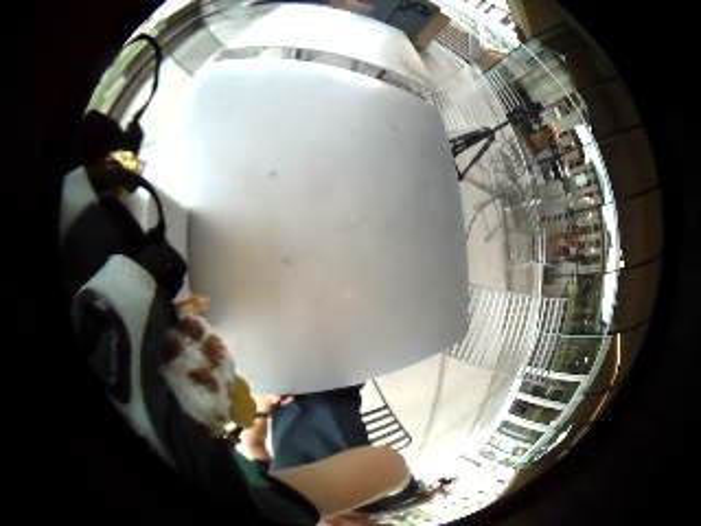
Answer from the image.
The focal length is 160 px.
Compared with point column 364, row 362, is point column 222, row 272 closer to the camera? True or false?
True.
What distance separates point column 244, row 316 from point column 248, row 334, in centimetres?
Around 4.6 cm.
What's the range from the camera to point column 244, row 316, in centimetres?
Around 31.9 cm.
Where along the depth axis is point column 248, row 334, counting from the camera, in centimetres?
Around 32.2 cm.
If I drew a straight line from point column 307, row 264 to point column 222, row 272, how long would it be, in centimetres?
Around 19.9 cm.
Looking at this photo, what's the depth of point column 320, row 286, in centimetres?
Around 39.6 cm.
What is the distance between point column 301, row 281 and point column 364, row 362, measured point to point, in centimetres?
Around 32.3 cm.
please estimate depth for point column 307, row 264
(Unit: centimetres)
Around 38.2 cm.
